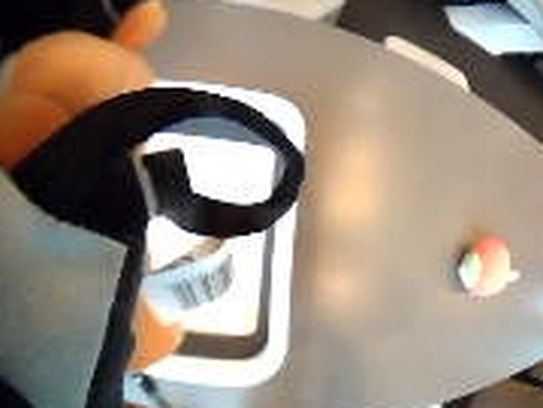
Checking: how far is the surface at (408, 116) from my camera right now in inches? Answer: Approx. 18.7 in.
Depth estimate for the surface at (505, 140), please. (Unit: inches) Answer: Approx. 19.5 in.
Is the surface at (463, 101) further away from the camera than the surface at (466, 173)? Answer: Yes.
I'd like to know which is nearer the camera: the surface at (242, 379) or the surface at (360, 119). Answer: The surface at (242, 379).
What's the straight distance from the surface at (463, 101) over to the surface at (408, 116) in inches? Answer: Approx. 10.9 in.
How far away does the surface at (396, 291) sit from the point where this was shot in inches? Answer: Approx. 14.5 in.
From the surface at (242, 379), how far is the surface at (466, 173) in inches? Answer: Approx. 25.6 in.
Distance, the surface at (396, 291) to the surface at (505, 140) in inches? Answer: Approx. 27.2 in.
